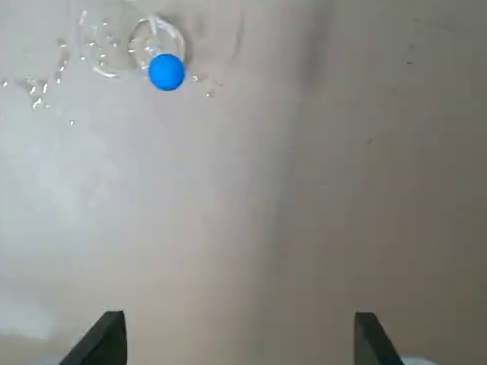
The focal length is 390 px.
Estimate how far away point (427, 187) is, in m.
0.552
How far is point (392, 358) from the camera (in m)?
0.106
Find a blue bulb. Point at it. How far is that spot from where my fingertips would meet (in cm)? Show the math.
Where the fingertips would meet: at (243, 316), depth ≈ 15.6 cm
Blue bulb: at (166, 71), depth ≈ 35.4 cm
Ahead = object depth - fingertip depth = 35.4 - 15.6 = 19.8 cm
Right of the fingertips ≈ -8.1 cm
Down from the fingertips ≈ -15.5 cm
Straight-line distance = sqrt(ahead^2 + right^2 + down^2) = sqrt(19.8^2 + (-8.1)^2 + (-15.5)^2) = 26.4 cm
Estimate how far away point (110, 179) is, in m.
0.594
